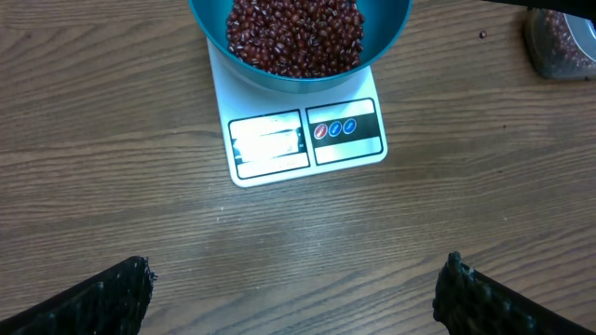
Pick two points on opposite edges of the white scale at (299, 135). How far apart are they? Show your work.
True size ≈ 15.2 cm
Edges: (220, 115), (375, 87)
Size in pixels = √((375 − 220)² + (115 − 87)²) = 158 px
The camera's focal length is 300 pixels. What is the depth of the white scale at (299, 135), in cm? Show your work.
Distance = focal length × true size ÷ size in pixels = 300 × 15.2 ÷ 158 = 28.9 cm
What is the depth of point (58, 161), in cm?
28.1
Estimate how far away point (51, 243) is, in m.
0.269
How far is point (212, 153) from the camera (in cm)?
29.5
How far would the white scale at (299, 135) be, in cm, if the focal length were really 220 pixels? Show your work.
Distance = focal length × true size ÷ size in pixels = 220 × 15.2 ÷ 158 = 21.2 cm
